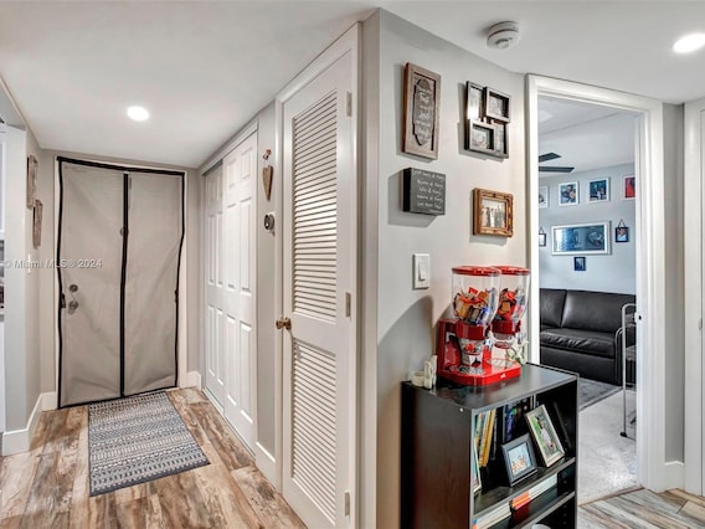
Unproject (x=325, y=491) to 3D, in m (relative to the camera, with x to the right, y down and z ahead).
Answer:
(-0.12, 1.03, 1.80)

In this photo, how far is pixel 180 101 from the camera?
230cm

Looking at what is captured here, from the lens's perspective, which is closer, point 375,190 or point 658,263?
point 375,190

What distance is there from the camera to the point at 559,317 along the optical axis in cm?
508

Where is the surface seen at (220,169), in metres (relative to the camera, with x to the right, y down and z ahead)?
(-1.15, -0.82, 3.40)

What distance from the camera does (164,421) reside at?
3150 mm

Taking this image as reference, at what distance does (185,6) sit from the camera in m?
1.45

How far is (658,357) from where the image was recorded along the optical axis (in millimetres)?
2397

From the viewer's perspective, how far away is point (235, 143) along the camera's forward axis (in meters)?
2.94

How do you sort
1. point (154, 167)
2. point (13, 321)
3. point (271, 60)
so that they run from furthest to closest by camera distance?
point (154, 167) → point (13, 321) → point (271, 60)

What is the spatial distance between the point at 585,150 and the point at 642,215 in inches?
77.0

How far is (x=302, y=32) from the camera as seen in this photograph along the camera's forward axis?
1.64 metres

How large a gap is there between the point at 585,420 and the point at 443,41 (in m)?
3.21

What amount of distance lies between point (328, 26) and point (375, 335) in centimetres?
124

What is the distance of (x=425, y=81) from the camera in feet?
5.23

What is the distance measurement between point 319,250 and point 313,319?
334 millimetres

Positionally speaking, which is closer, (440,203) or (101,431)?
(440,203)

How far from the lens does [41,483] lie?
7.46ft

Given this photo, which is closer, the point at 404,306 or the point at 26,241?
the point at 404,306

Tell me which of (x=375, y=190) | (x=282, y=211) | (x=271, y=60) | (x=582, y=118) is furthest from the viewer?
(x=582, y=118)

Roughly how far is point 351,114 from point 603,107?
5.27 feet

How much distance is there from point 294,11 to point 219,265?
2.32 meters

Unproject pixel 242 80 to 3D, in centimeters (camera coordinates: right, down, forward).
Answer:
(-58, -96, 205)
